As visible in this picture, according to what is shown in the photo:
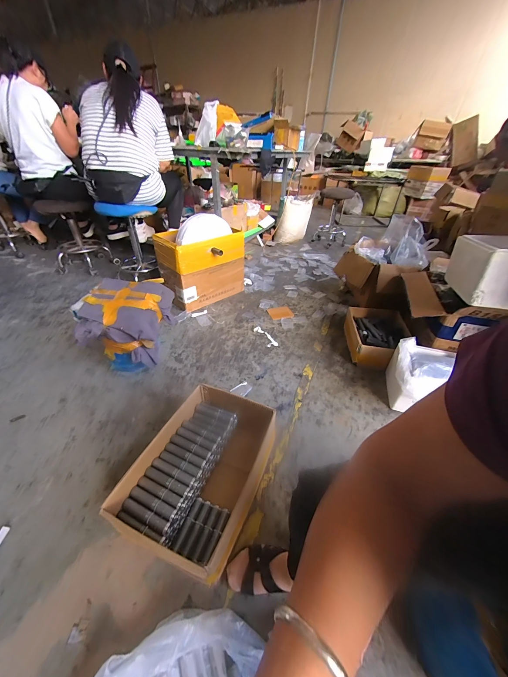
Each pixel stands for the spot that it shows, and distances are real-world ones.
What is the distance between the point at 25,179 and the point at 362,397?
7.099ft

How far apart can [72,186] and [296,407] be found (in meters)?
1.857

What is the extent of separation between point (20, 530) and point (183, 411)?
46.8 centimetres

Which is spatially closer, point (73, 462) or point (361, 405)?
point (73, 462)

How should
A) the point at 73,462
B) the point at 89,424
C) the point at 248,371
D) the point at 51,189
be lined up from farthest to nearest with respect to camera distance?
1. the point at 51,189
2. the point at 248,371
3. the point at 89,424
4. the point at 73,462

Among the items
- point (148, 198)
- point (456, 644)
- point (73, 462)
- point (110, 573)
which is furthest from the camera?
point (148, 198)

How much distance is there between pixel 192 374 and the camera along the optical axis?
106.0 cm

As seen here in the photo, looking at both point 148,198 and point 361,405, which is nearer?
point 361,405

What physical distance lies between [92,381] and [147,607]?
739mm

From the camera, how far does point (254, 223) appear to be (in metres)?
2.183

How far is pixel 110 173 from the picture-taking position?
1.187 metres

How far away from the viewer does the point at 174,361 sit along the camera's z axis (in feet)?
3.619

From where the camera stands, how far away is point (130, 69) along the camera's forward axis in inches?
43.66

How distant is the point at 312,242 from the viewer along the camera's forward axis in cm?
259.3

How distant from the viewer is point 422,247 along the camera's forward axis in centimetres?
149.1

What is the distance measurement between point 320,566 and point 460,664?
47.8cm

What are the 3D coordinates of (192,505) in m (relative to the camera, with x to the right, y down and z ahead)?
(-0.162, 0.440, 0.643)

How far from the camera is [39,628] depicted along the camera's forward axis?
488mm

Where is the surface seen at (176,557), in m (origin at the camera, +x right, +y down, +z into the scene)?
(-0.151, 0.426, 0.473)

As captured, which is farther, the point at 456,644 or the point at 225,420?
the point at 225,420

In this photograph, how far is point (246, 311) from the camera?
1446mm

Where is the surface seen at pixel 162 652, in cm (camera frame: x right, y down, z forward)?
(-16.2, 55.4, 42.9)

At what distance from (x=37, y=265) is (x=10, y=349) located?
1.033m
